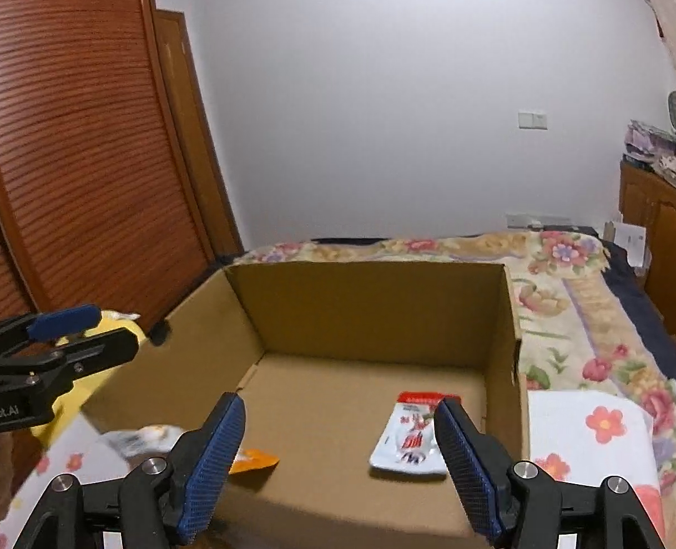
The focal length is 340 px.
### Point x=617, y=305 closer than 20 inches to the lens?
No.

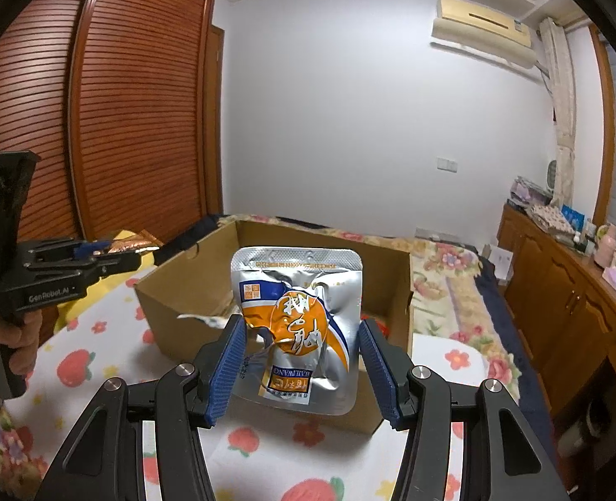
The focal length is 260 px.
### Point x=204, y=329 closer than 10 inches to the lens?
Yes.

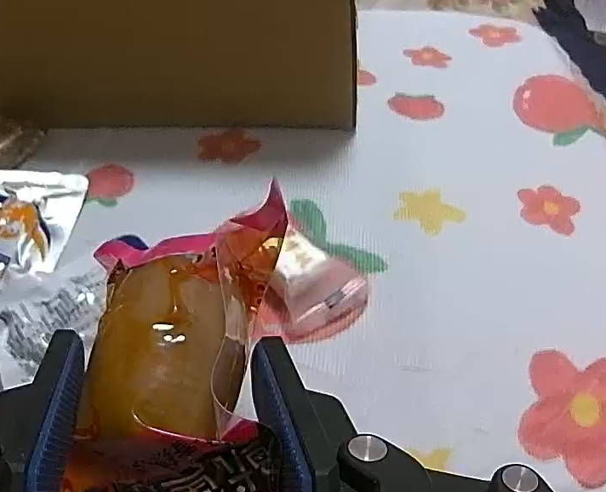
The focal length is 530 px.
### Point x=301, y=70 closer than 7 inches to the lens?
No.

